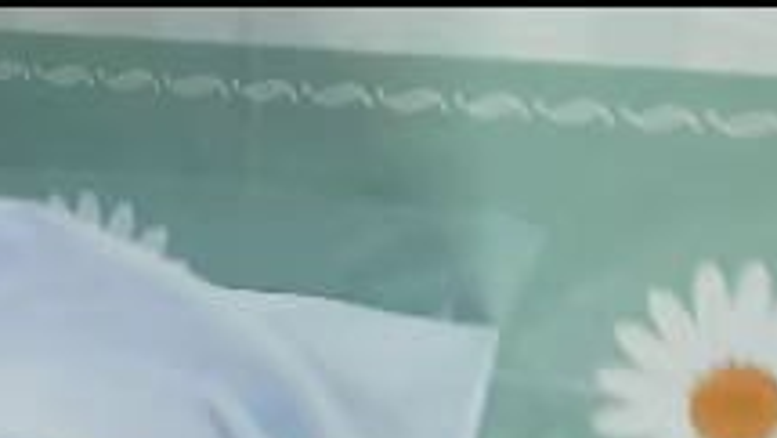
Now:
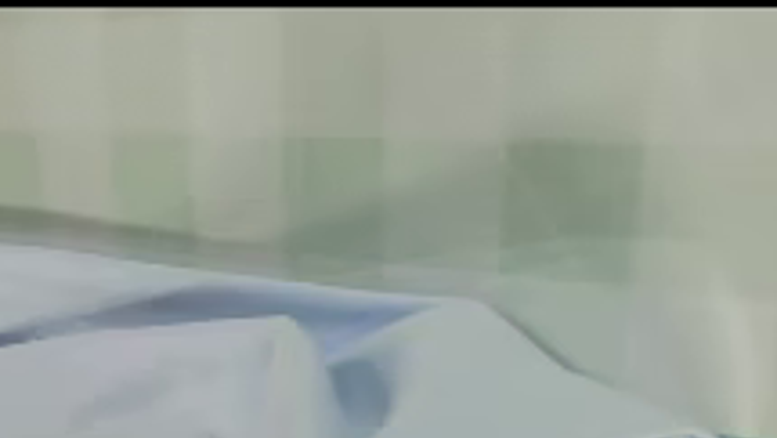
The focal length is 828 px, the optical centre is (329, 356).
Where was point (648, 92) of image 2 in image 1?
out of view
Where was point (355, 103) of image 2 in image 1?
out of view
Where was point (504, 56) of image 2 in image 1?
out of view
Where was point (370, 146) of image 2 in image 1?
out of view
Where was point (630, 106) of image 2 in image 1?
out of view
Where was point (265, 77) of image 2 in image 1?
out of view
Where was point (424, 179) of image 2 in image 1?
out of view
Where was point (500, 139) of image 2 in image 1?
out of view
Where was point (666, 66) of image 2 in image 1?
out of view
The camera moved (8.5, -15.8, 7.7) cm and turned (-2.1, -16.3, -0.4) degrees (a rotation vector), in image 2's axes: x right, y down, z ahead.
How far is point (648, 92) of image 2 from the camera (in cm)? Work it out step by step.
Same point in image 1: out of view, so can't triangulate
Depth by eye ~ 23.1 cm
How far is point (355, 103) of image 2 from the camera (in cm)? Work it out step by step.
Same point in image 1: out of view, so can't triangulate
Depth by eye ~ 27.5 cm
